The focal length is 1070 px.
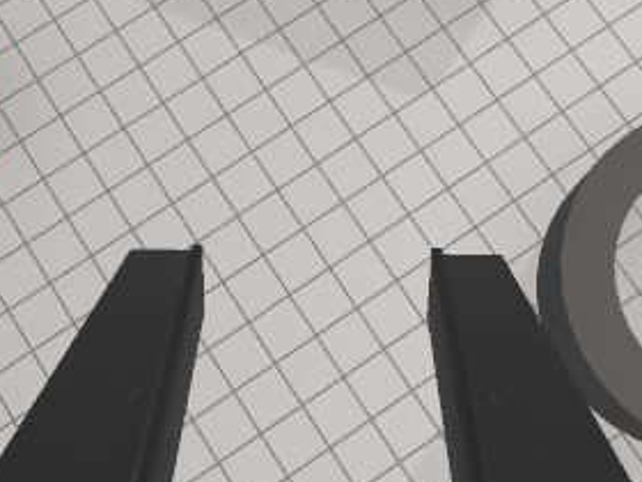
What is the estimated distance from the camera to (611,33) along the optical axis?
38.6 cm

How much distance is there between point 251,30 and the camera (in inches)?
15.41

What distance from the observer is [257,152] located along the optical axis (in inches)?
15.12

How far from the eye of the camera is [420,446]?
366 mm

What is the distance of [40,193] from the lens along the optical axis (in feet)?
1.263

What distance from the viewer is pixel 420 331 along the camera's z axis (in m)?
0.372

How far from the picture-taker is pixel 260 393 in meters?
0.371

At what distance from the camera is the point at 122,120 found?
1.273 ft

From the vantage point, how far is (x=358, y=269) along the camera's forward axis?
0.376m
